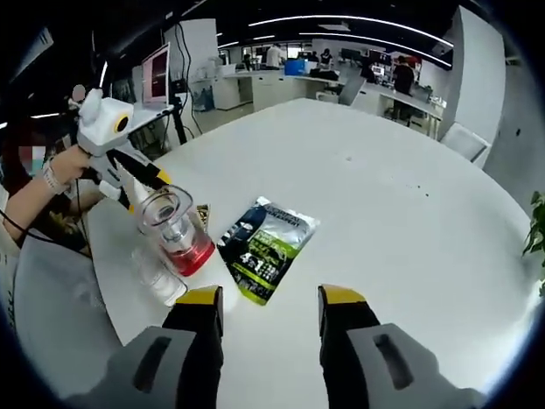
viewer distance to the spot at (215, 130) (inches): 24.5
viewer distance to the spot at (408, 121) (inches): 87.8
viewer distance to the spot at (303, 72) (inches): 82.1
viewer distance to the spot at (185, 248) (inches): 4.3
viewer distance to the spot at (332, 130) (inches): 22.7
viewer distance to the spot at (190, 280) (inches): 4.8
